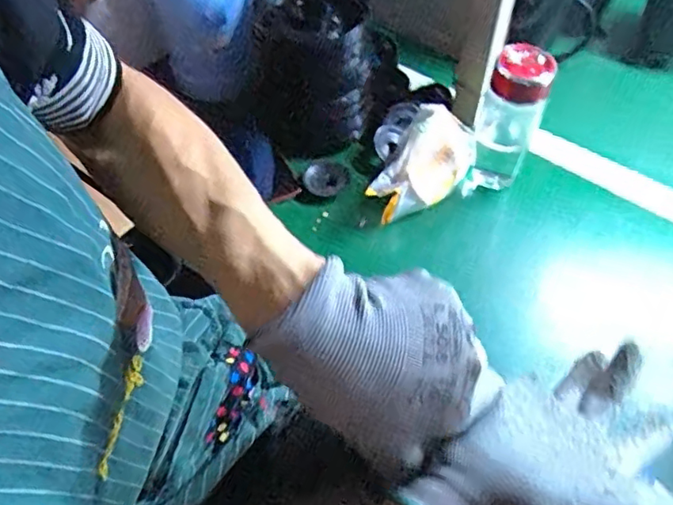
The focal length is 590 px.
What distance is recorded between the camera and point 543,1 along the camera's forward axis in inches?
35.64

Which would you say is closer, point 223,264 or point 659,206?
point 223,264

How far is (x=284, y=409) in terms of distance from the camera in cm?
47.8

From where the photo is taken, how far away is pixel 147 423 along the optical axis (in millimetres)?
371

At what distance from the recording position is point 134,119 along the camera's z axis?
33.2 centimetres

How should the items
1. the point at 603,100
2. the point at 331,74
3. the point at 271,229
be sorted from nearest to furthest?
1. the point at 271,229
2. the point at 331,74
3. the point at 603,100

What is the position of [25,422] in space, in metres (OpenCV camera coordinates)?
(-0.126, 0.069, 0.238)

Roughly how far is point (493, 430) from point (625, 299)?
1.645 ft

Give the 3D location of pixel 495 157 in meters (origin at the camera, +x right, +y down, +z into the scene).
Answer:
(0.210, -0.126, 0.773)

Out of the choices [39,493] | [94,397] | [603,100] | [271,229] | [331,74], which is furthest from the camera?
[603,100]

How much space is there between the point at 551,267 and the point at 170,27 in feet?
1.927

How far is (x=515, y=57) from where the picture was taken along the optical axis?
0.641 meters

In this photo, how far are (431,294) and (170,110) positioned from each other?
191 millimetres

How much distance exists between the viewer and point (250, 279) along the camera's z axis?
28.9cm

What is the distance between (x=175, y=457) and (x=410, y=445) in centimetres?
20.1

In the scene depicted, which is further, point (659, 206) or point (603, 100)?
point (603, 100)

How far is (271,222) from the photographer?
0.316 metres

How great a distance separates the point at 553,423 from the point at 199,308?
12.26 inches

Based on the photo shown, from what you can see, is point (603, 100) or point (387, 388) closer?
point (387, 388)

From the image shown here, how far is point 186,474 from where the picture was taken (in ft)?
1.388

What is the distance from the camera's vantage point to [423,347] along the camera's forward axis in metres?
0.282

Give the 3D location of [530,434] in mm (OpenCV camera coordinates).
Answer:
(105, 99, 316)

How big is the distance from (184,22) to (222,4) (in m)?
0.083
